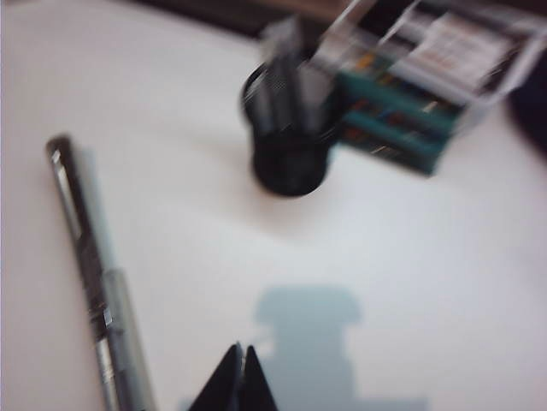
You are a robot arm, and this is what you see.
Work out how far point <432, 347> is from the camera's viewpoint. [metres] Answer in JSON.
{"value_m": 0.337}

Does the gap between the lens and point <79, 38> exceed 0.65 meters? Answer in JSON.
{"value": false}

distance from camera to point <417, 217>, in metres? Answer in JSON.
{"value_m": 0.383}

